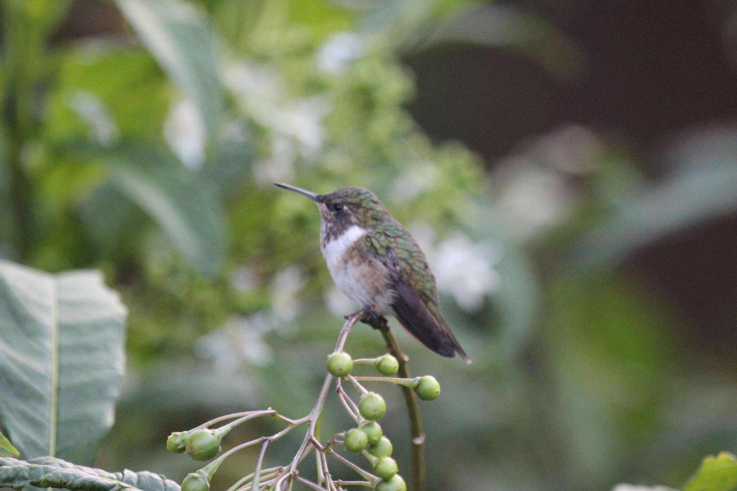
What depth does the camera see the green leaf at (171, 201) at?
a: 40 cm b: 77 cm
a
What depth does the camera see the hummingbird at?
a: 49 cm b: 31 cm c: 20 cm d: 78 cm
b
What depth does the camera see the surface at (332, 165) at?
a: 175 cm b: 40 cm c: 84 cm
b
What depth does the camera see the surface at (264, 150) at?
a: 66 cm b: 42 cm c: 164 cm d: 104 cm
b
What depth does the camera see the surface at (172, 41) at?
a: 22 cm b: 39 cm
b
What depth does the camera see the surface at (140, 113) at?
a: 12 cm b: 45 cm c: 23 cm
b
